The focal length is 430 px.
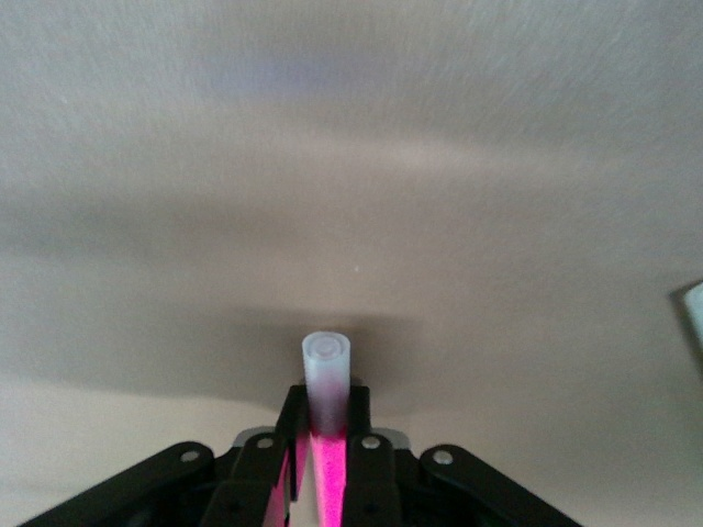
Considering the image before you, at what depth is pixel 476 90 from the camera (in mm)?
104

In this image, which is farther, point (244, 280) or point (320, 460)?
point (320, 460)

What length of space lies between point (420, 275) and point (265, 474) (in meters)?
0.071

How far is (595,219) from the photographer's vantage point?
12.2 cm

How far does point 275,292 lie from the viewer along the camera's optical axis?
13.8cm

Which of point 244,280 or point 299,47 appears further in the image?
point 244,280

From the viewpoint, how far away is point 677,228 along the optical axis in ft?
0.404

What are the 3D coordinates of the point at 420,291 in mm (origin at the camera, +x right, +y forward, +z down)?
(21, 137, 8)

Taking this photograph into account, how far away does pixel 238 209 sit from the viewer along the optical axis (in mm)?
122

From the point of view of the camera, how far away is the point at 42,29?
0.099 metres

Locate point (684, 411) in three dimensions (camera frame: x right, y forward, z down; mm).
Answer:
(128, 164, 56)

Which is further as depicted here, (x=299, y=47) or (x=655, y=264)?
(x=655, y=264)

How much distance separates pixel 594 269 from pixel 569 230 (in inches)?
0.70

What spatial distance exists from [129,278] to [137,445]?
88 mm

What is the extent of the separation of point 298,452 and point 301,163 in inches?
3.48

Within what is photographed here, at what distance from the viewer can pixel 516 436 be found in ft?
0.570

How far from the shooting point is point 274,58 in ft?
0.333

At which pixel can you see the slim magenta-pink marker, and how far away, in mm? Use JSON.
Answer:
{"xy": [326, 438], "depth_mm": 154}
